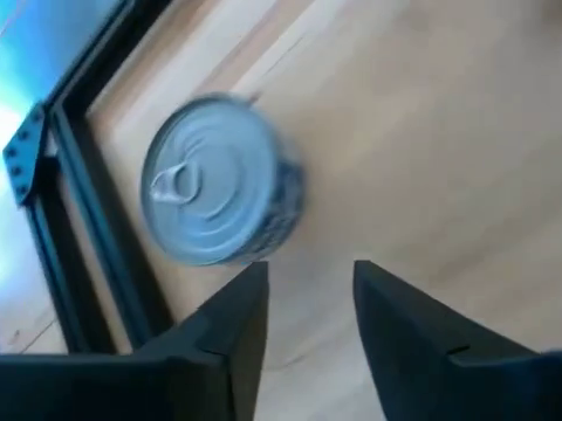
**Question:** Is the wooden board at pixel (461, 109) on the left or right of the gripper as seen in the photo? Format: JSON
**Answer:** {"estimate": "right"}

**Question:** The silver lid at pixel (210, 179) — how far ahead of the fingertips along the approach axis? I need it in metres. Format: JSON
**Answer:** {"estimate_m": 0.081}

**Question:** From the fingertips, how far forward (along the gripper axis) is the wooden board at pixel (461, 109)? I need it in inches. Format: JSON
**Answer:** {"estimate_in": 2.8}

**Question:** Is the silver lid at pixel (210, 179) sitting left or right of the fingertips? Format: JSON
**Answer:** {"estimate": "left"}

